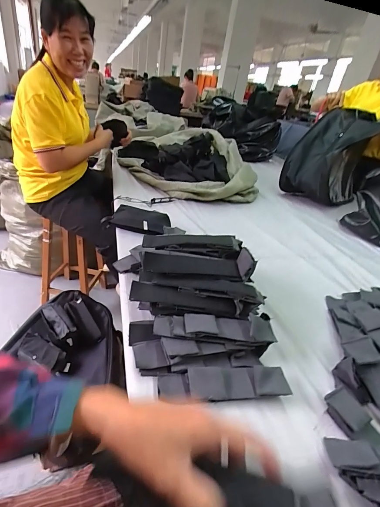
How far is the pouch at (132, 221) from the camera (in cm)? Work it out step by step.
Endpoints: (112, 215), (170, 227)
Physical size ≈ 17.8 cm
Size in pixels = √((170 − 112)² + (227 − 215)²) = 59 px
Focal length ≈ 280 px
Distance from the camera = focal length × physical size ÷ size in pixels = 280 × 17.8 ÷ 59 = 84.5 cm
